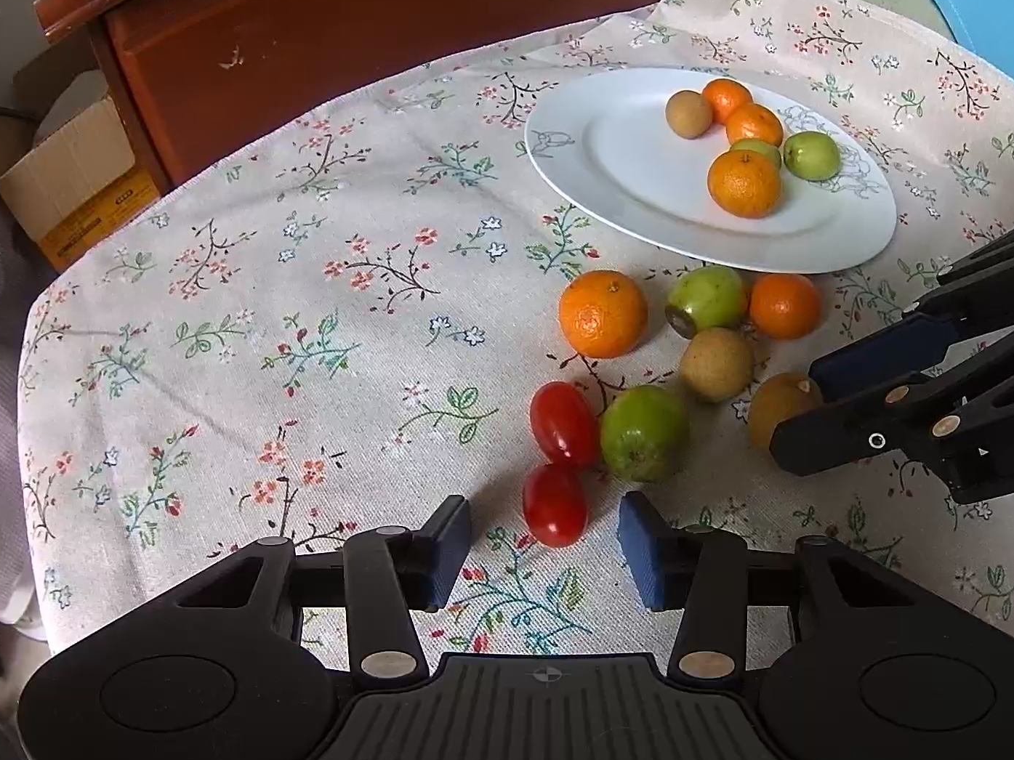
> What does the green fruit @ 647,423 measure across in mm?
About 27 mm.
> how wide is the cherry tomato @ 554,505, more than 8 mm?
Yes.
> What is the true 3D distance from the green fruit @ 647,423 to the cherry tomato @ 554,505 in mm?
About 36 mm.
